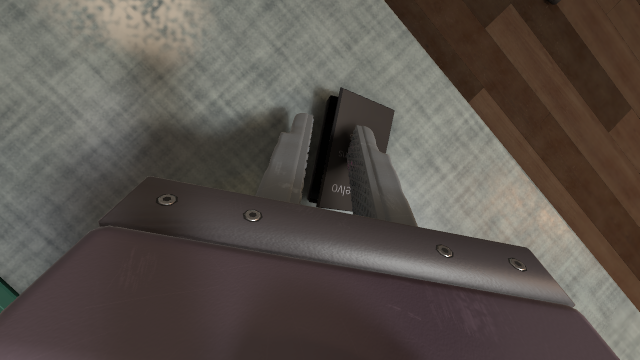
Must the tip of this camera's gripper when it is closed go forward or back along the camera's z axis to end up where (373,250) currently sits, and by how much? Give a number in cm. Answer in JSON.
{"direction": "back", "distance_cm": 11.6}

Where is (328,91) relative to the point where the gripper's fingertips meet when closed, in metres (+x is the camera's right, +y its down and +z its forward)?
(0.000, -0.042, 0.037)

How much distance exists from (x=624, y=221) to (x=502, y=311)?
5.222ft

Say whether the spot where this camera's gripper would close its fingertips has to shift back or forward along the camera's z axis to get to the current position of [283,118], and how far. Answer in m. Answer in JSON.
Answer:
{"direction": "forward", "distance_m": 0.033}

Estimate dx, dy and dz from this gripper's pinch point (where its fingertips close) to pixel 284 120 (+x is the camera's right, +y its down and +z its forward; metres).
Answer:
(-0.035, -0.018, 0.034)

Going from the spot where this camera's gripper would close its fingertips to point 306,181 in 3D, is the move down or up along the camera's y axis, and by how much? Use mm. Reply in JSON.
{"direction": "down", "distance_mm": 29}

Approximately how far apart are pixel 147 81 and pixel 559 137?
1350mm

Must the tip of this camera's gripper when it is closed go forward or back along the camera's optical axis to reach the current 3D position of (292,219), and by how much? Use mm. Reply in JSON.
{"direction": "back", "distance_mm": 112}

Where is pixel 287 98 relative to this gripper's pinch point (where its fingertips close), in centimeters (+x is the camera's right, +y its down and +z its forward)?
(-3.2, -3.5, 3.3)

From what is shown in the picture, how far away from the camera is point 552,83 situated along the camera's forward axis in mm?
1049

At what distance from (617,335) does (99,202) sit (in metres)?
0.467

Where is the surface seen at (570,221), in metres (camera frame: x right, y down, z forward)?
(0.973, 0.161, 1.087)

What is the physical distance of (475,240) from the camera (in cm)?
8.0

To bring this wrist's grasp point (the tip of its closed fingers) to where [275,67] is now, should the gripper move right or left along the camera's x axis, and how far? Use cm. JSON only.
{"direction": "left", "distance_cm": 4.1}

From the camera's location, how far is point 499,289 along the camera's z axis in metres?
0.066

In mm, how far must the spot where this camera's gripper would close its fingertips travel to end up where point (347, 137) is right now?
13

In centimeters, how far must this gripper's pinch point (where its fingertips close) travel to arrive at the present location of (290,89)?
6.1

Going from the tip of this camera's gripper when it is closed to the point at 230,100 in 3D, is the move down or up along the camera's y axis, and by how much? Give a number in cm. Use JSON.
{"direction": "up", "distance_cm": 3.2}

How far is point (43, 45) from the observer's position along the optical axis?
0.635 feet

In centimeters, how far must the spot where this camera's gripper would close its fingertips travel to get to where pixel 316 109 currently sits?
4.7
